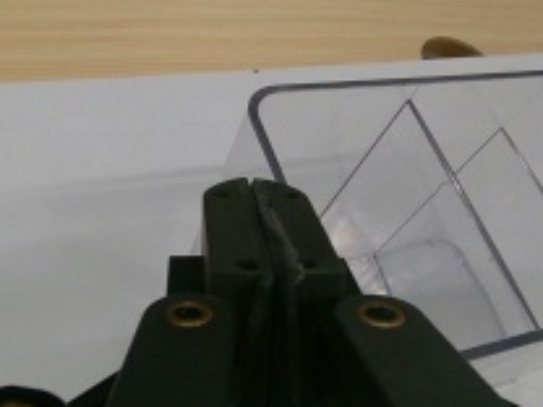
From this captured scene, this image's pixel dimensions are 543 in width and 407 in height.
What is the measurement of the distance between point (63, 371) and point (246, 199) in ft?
0.332

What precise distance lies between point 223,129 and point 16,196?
0.091 meters

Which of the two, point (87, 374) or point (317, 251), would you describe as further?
point (87, 374)

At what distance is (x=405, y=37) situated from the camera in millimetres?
355

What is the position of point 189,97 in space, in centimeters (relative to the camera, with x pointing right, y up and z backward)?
(-3.7, 4.7, -25.0)

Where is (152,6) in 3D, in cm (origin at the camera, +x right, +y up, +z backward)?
(-6.5, 10.6, -30.5)

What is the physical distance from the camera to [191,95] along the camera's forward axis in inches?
9.90

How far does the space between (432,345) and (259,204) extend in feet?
0.147

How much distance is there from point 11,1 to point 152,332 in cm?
26.5

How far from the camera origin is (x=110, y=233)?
0.203m

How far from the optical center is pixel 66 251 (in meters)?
0.193

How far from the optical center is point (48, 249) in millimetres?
191

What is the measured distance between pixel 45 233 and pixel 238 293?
0.440 feet

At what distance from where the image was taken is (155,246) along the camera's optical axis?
205 mm

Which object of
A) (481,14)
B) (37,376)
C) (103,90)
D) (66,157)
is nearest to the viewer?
(37,376)

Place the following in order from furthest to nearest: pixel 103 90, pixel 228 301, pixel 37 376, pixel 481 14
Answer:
pixel 481 14
pixel 103 90
pixel 37 376
pixel 228 301

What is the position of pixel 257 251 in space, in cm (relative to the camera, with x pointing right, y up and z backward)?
(-0.3, -0.8, -9.0)

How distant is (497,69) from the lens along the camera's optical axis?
0.327 m

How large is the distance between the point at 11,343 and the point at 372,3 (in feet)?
0.961

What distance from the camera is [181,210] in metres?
0.217

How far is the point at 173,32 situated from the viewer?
0.976 ft

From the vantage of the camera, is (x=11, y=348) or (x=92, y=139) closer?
(x=11, y=348)

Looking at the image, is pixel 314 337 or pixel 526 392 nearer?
pixel 314 337
